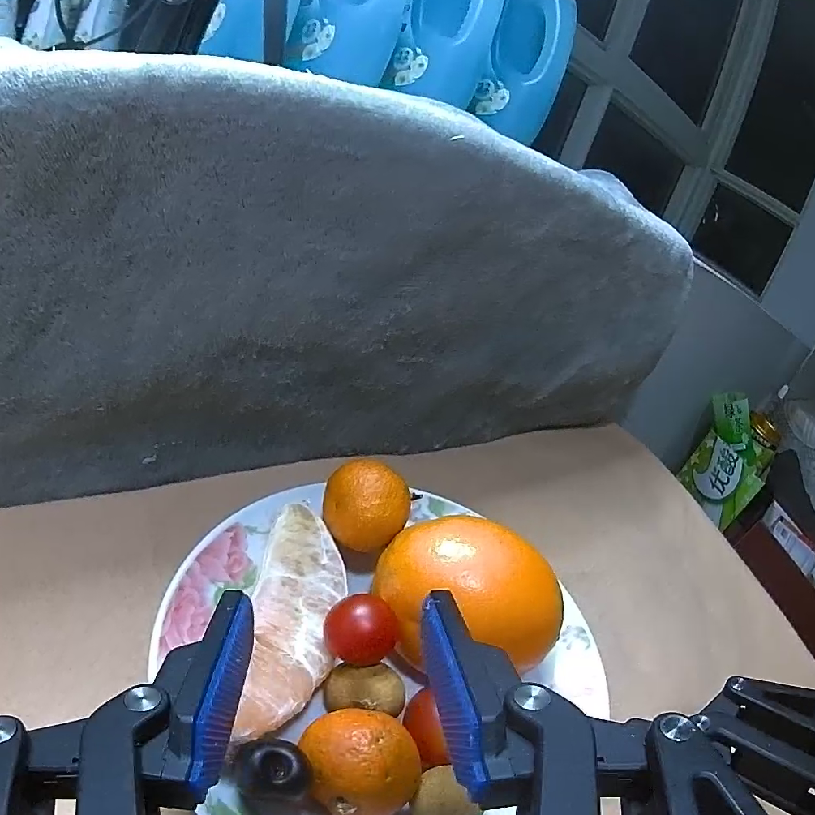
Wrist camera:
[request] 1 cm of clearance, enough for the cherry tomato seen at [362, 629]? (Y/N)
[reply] N.
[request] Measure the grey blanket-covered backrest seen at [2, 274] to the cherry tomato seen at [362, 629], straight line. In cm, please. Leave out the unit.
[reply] 17.0
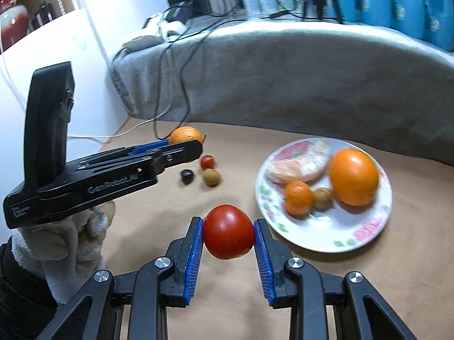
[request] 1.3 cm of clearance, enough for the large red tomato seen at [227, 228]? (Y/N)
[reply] N.
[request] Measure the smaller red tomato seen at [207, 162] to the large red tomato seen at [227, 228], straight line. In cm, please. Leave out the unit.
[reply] 22.4
